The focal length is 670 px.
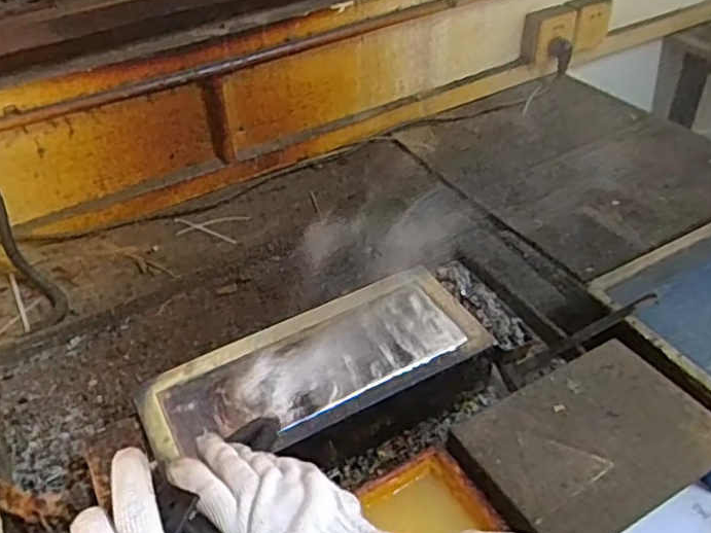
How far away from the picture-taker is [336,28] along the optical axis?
1041 millimetres

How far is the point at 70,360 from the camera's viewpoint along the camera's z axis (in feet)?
2.56

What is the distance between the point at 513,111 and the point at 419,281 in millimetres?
598

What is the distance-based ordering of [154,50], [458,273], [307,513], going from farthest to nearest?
[154,50] → [458,273] → [307,513]

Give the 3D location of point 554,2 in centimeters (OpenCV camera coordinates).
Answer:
(37.0, -49.4, 125.1)

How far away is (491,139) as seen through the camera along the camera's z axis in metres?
1.16

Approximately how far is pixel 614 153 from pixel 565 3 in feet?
1.26

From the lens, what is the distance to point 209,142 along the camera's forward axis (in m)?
1.03

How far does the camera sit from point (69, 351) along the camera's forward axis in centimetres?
79.2

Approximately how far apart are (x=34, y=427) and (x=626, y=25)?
4.477ft

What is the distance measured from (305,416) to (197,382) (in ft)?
0.38

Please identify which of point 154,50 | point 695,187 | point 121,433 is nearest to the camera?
point 121,433

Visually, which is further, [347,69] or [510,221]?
[347,69]

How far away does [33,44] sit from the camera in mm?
831

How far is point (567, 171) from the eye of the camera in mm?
1056

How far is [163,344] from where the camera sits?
2.624 ft

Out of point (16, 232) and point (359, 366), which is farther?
point (16, 232)

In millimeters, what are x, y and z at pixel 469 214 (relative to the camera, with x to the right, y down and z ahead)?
(168, -78, 1002)

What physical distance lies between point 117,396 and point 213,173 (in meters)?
0.43

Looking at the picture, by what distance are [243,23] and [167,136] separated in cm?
20.3

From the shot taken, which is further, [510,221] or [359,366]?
[510,221]

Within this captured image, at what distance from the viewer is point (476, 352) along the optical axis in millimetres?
671

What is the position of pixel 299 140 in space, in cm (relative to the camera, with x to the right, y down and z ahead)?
(-9.3, -20.9, 110.2)
